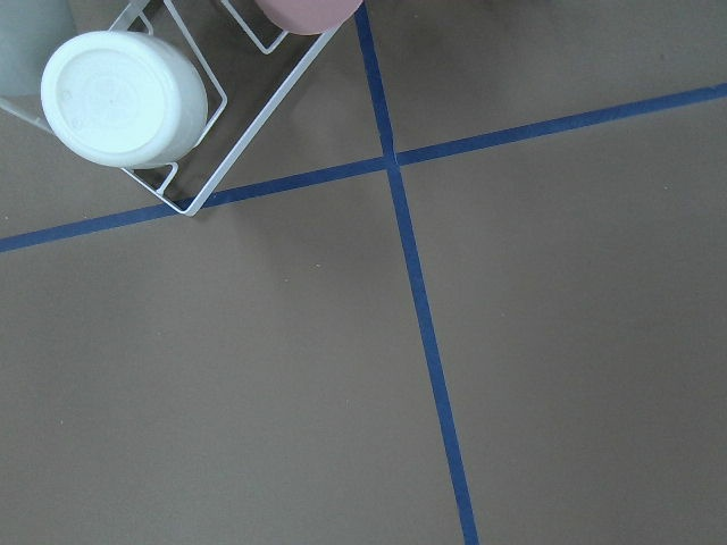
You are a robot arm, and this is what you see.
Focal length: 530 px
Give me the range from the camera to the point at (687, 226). 373 millimeters
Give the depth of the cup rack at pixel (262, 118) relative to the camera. 384 millimeters
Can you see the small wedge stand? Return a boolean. false
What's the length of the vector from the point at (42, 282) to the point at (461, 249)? 310 millimeters
